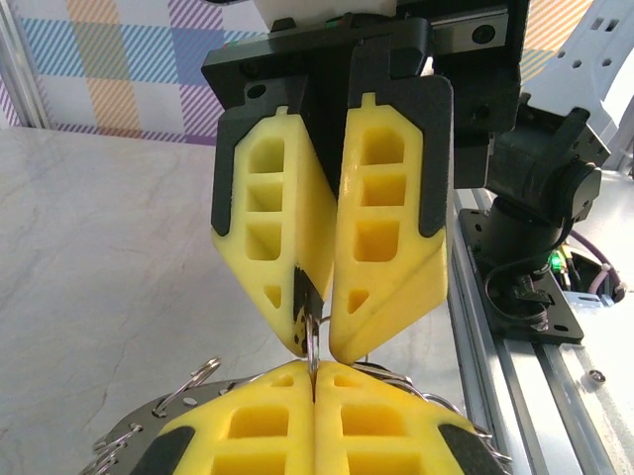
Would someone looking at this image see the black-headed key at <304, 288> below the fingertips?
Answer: no
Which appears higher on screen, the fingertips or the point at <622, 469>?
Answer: the fingertips
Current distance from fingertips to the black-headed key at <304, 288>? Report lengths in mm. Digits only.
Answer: 25
